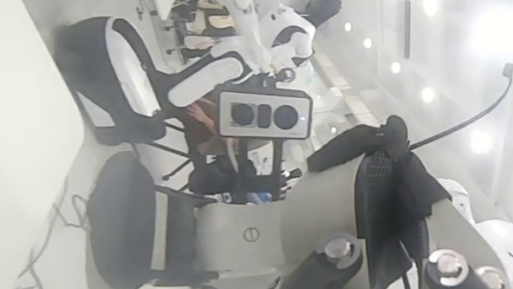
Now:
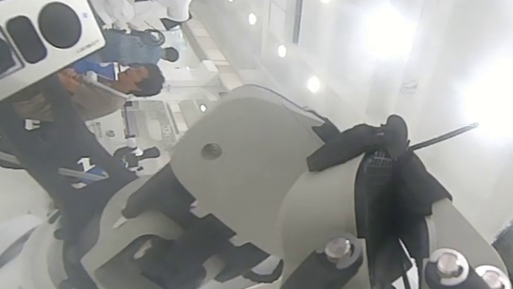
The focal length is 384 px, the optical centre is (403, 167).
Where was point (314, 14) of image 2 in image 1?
[423, 27]
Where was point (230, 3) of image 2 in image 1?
[348, 32]
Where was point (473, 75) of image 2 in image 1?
out of view
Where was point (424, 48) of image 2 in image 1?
out of view
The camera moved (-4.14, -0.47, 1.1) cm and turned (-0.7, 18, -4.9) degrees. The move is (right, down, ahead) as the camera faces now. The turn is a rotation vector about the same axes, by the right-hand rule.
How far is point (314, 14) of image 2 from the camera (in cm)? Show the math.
Same point in image 1: (423, 27)
Lens distortion: small
Corrected for the turn = (423, 27) rotated by (0.7, -18, 4.9) degrees = (313, 14)
Parallax in x = 313 − 314 = -1 px, too small to triangulate
Depth by eye ≈ 553.7 cm
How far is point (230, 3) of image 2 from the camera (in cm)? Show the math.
Same point in image 1: (348, 32)
Lens distortion: small
Corrected for the turn = (348, 32) rotated by (0.7, -18, 4.9) degrees = (228, 3)
Parallax in x = 228 − 230 = -2 px, too small to triangulate
Depth by eye ≈ 685.6 cm
